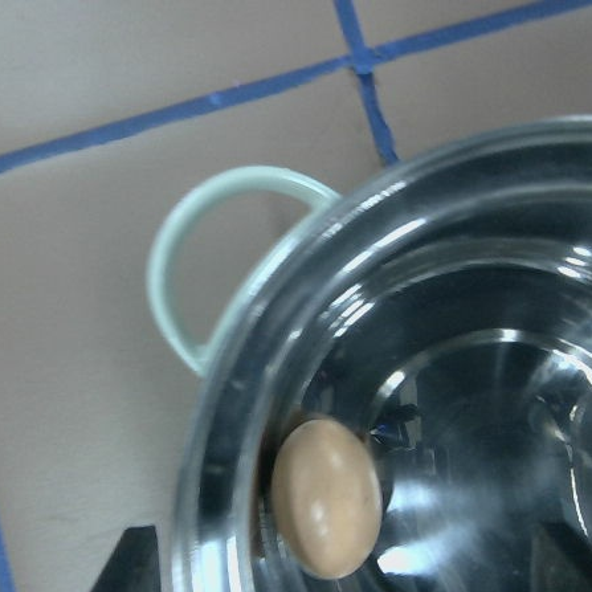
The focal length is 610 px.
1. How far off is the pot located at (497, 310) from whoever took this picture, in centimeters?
26.8 cm
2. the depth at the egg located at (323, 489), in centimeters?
23.0 cm
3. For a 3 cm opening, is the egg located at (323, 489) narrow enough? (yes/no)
no
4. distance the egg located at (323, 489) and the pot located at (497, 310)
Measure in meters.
0.110 m
